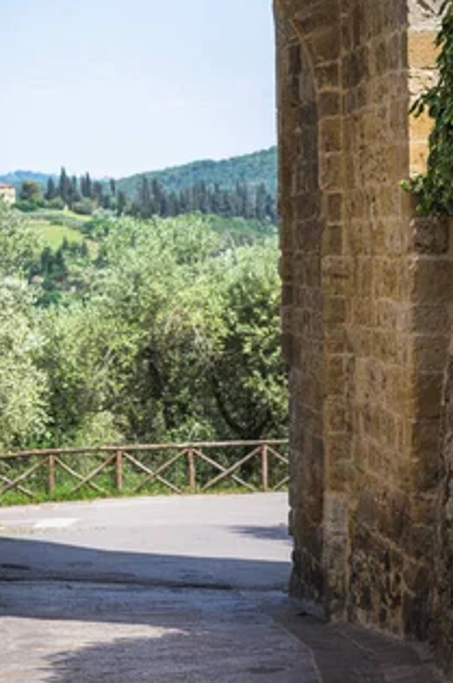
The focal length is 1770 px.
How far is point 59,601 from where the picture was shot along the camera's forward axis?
11529 mm

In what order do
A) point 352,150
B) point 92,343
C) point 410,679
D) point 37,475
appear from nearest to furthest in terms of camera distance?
point 410,679
point 352,150
point 37,475
point 92,343

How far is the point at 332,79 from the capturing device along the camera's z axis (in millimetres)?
9997

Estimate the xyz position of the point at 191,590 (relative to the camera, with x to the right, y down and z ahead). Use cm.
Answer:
(-26, 182, 1305)

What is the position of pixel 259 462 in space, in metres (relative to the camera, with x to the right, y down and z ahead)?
(0.51, 1.92, 28.19)

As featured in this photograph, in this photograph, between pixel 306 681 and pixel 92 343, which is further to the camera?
pixel 92 343

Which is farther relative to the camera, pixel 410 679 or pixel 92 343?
pixel 92 343

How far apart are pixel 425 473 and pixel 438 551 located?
0.48 meters

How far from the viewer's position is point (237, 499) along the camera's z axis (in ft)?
76.9

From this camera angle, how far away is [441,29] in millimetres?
8064

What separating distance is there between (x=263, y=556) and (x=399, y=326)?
821 centimetres

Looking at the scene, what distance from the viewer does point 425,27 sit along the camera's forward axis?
8.28 m

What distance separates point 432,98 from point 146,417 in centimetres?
2681

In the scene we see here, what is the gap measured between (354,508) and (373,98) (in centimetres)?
228

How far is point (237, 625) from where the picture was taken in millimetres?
9910

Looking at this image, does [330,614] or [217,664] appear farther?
[330,614]

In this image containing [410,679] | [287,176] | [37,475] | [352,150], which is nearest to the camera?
[410,679]

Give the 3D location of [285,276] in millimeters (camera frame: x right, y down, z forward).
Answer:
(389, -433, 11780)

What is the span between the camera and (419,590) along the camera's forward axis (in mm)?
8120

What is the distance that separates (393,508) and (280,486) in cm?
1705

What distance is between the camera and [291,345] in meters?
11.6

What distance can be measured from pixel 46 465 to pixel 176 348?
9091mm

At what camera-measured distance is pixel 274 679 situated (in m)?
7.58
